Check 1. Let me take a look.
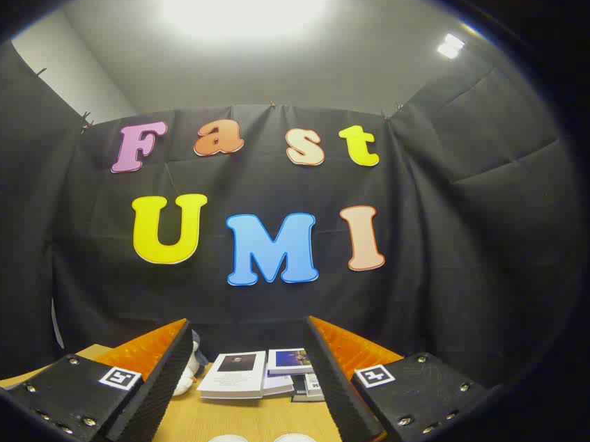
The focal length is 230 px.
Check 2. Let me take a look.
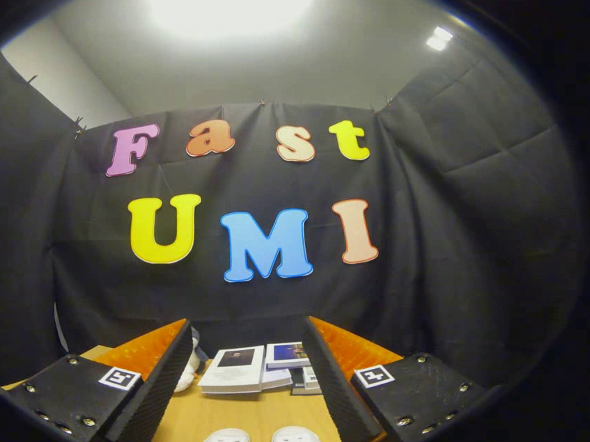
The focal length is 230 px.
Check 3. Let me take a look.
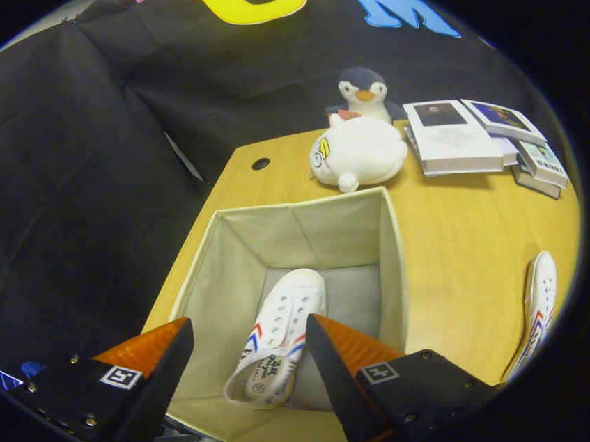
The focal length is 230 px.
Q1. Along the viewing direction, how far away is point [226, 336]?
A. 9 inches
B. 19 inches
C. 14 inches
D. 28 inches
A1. A.

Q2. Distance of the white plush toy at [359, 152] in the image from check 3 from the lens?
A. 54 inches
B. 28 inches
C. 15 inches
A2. C.

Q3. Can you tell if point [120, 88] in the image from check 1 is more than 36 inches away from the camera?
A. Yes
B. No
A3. A.

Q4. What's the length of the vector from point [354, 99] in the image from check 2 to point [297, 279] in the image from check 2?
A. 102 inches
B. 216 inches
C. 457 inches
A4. A.

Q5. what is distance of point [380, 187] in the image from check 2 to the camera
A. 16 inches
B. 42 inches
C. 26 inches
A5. B.

